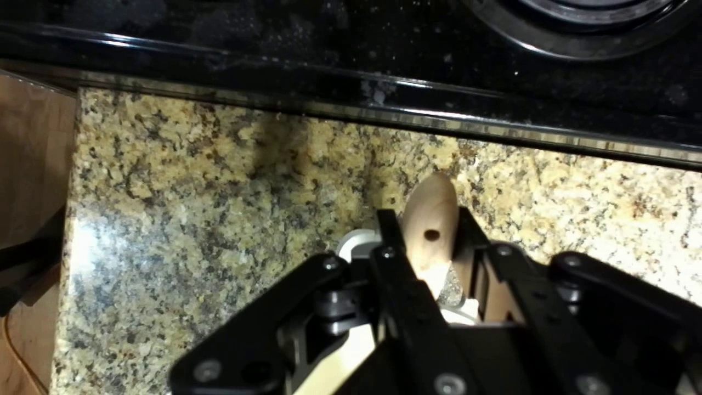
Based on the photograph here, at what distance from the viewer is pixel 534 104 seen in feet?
0.836

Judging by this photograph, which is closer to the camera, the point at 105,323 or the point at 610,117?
the point at 610,117

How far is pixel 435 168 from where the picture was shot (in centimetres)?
31.3

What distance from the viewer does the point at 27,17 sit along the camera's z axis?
0.223 m

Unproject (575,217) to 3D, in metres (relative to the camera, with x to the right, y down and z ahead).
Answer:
(0.182, 0.016, 0.329)

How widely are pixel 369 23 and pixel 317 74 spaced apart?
4.7 cm

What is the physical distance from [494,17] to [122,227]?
11.38 inches

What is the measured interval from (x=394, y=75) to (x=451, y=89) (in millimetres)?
36

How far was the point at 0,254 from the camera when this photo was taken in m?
0.846

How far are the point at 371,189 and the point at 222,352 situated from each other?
0.230m

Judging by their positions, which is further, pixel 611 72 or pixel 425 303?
pixel 611 72

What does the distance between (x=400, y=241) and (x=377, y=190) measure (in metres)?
0.173

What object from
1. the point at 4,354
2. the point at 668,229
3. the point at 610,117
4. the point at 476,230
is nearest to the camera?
the point at 476,230

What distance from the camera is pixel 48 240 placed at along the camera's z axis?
3.207 ft

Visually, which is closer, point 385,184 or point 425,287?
point 425,287

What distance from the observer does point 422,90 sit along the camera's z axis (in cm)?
24.5

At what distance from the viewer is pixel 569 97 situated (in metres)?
0.263

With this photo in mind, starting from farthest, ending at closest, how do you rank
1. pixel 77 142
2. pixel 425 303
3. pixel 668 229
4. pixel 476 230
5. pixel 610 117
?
pixel 668 229
pixel 77 142
pixel 610 117
pixel 476 230
pixel 425 303

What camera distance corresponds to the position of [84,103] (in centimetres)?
28.0

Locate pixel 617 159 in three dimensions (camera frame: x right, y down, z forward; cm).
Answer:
(22.0, -3.2, 33.6)

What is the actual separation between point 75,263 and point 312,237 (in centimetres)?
16.8

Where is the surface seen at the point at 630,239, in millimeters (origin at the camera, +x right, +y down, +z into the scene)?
(231, 34, 336)

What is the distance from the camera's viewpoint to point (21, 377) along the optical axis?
1.102 meters
